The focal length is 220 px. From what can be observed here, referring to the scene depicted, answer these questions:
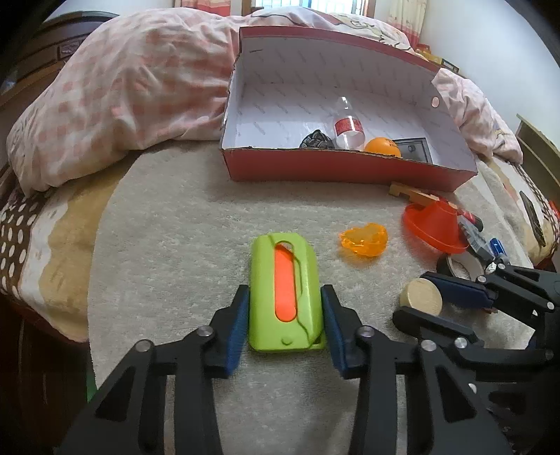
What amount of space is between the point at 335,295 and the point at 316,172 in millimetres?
112

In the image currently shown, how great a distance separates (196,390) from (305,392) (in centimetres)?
6.7

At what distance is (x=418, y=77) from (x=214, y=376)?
1.252ft

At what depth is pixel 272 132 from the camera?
212 millimetres

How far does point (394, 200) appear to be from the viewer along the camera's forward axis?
0.612ft

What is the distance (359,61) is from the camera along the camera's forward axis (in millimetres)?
199

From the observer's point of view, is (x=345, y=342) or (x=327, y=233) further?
(x=327, y=233)

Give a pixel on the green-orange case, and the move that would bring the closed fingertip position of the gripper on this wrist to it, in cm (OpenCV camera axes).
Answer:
[285,293], offset (0.1, -0.4, -2.2)

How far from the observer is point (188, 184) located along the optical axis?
0.607 ft

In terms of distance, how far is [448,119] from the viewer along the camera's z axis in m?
0.196

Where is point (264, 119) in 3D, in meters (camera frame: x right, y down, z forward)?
(-0.023, -0.129, 0.216)

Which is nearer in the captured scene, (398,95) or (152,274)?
(152,274)

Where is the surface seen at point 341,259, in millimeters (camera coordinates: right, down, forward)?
(39, 17, 144)

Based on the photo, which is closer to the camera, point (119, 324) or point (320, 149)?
point (119, 324)

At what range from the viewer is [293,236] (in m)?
0.129

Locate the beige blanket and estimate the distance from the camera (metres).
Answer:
(168,224), 0.155 metres

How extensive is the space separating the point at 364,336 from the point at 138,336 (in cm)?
12.8

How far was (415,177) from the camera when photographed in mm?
184

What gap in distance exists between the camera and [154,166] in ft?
0.671
